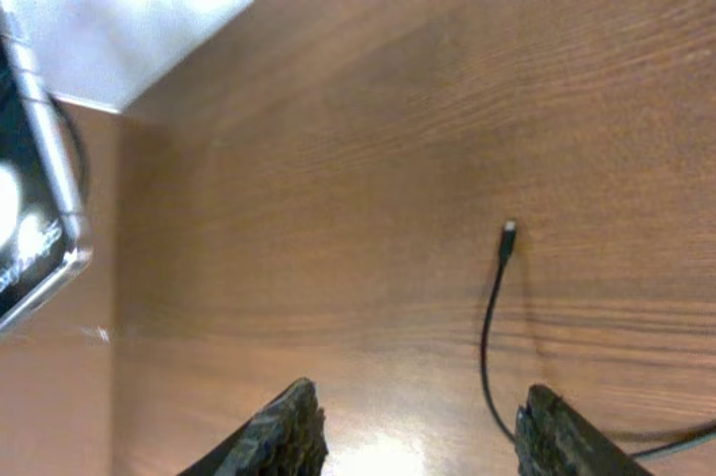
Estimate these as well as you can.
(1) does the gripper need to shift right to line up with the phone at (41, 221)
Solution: No.
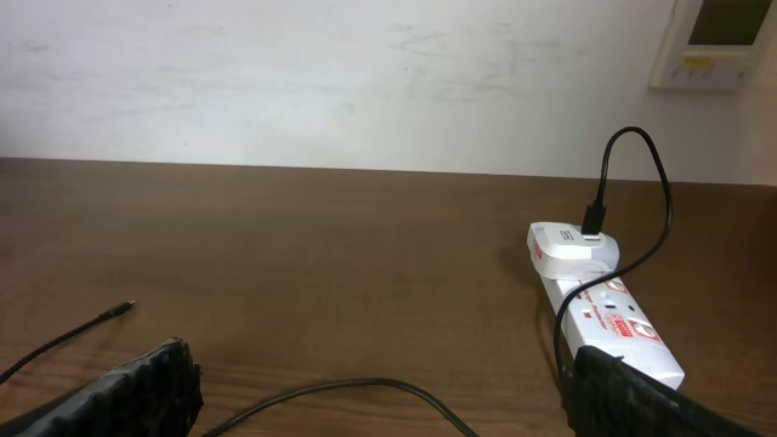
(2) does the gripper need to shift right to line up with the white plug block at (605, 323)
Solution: Yes.
